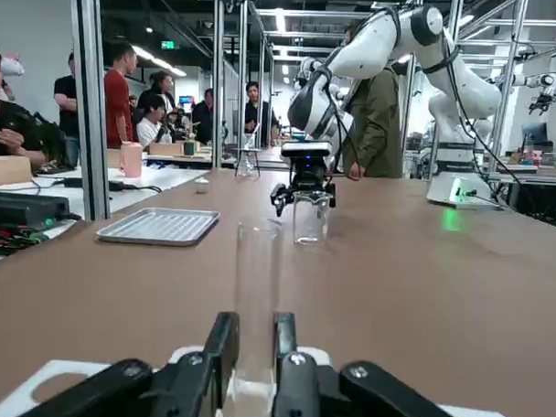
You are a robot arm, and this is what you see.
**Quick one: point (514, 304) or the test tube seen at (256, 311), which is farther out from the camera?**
point (514, 304)

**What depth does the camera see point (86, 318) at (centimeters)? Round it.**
about 39 centimeters

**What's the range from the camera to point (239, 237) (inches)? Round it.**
about 6 inches

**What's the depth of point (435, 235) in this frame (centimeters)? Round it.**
about 81 centimeters

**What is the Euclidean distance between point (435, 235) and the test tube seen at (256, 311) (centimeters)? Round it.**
about 76 centimeters

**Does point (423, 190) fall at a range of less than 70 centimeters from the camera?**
nope

